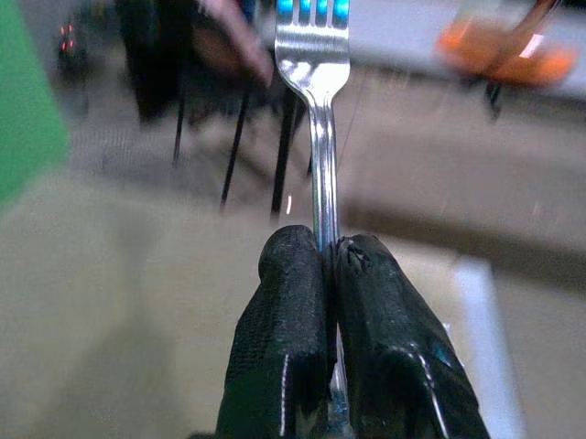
what's the real distance the surface at 321,31 to the surface at 521,27
Give it in cm. Tell me briefly. roughly 59.7 cm
Can you tell if the surface at 307,99 is more than 30 cm away from the camera? Answer yes or no. no
The surface at 251,37 — depth (cm)? Tell me briefly. Close to 102.1 cm.
is the surface at 330,36 more distant from the lens than the surface at 521,27
Answer yes or no. no
